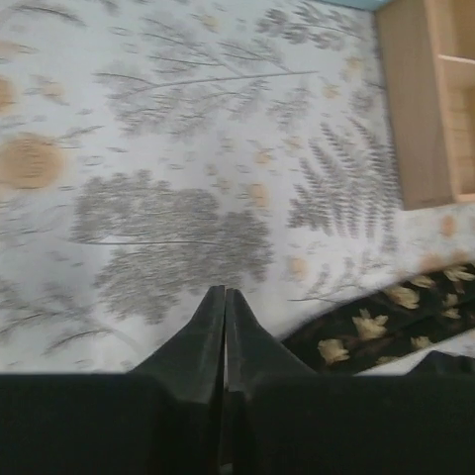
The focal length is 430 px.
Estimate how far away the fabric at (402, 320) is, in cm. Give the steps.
Actual size ≈ 5.8 cm
Opposite edges: (390, 286), (414, 352)
Apparent size = √((414 - 390)² + (352 - 286)²) = 70 px
Distance from the camera = focal length · actual size / apparent size = 430 · 5.8 / 70 = 35.6 cm
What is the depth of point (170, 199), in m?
0.26
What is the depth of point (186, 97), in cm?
26.9
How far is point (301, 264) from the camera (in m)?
0.31
